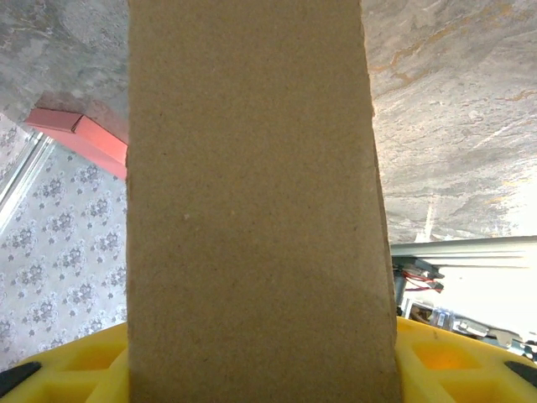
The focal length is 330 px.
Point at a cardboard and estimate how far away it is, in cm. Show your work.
Position in the image: (252, 193)
Opposite edges: (127, 201), (383, 201)
Span in pixels = 383 − 127 = 256 px
Actual span ≈ 5.1 cm
Depth = focal length × actual span / span in pixels = 330 × 5.1 / 256 = 6.6 cm
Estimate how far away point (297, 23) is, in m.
0.07
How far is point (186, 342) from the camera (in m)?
0.06
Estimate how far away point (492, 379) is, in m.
0.06
